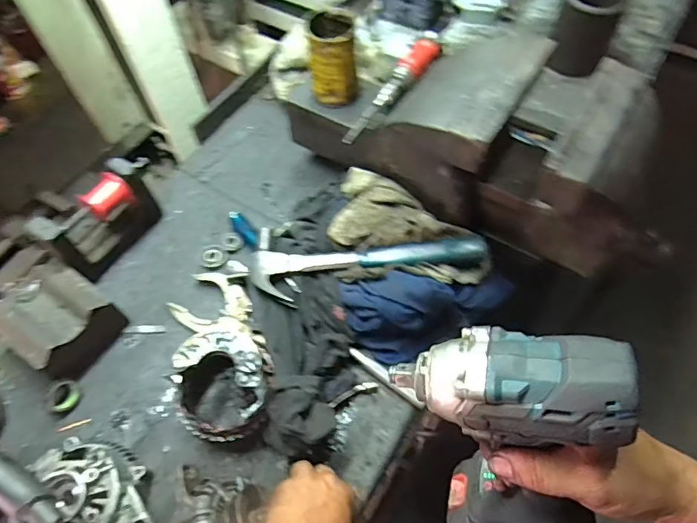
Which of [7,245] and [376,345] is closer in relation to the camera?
[376,345]

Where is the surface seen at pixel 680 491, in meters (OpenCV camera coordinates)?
(0.208, 0.144, 0.297)

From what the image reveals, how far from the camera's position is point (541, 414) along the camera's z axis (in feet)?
0.89

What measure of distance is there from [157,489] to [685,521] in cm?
56.7

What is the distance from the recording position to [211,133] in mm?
904

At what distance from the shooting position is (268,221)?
80.3 centimetres

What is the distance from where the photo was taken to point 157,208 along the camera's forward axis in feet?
2.65

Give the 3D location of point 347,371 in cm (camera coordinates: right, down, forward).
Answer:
(-0.2, 15.3, 66.4)

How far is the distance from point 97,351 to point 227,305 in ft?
0.63

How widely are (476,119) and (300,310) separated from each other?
346mm

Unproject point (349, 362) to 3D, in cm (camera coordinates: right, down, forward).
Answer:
(0.2, 14.3, 67.2)

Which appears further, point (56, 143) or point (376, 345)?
point (56, 143)

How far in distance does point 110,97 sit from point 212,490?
1.00 m

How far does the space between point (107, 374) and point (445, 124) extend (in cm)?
57.2

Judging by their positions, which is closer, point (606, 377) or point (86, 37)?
point (606, 377)

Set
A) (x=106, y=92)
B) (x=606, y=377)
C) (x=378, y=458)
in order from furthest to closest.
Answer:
(x=106, y=92)
(x=378, y=458)
(x=606, y=377)

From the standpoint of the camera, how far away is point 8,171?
2.12 m

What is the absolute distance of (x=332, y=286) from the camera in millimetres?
684

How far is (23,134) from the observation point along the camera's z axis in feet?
6.86

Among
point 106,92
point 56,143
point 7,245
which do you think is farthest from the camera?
point 56,143

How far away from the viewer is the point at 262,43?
1104 millimetres

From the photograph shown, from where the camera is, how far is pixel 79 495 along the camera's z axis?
1.736 ft

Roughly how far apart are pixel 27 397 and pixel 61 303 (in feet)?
0.51
